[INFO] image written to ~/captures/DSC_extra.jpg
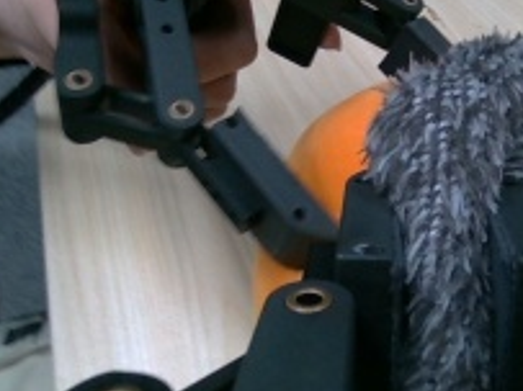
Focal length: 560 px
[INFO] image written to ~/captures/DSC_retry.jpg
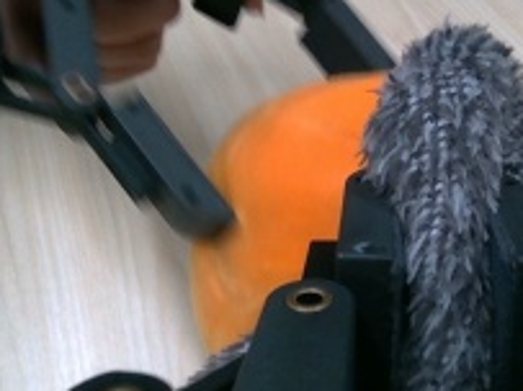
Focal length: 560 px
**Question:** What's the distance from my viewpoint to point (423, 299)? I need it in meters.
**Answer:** 0.07 meters

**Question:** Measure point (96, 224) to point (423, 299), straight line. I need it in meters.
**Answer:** 0.21 meters

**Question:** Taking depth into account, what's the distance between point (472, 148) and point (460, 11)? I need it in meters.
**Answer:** 0.31 meters

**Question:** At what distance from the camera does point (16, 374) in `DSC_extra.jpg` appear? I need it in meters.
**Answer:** 0.35 meters

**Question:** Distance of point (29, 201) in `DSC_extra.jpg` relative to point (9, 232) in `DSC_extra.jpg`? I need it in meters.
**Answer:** 0.08 meters

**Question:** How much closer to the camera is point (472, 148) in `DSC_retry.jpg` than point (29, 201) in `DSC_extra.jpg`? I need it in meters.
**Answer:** 1.18 meters

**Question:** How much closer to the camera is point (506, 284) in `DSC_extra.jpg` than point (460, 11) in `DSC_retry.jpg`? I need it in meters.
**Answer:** 0.28 meters

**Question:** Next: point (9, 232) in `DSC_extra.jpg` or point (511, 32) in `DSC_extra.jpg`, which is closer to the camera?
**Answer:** point (511, 32) in `DSC_extra.jpg`

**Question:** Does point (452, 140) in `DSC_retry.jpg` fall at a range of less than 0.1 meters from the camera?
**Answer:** yes

